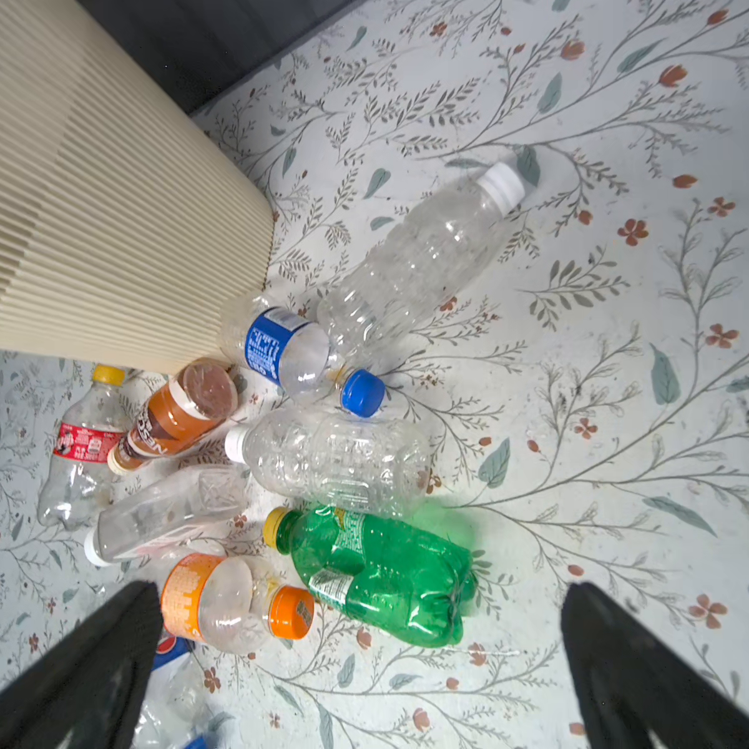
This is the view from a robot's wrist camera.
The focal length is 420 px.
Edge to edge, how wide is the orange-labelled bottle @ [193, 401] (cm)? 5.4 cm
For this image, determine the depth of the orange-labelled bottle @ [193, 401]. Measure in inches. 13.8 in
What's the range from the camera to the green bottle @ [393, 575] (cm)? 25.9 cm
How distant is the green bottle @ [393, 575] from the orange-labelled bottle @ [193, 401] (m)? 0.207 m
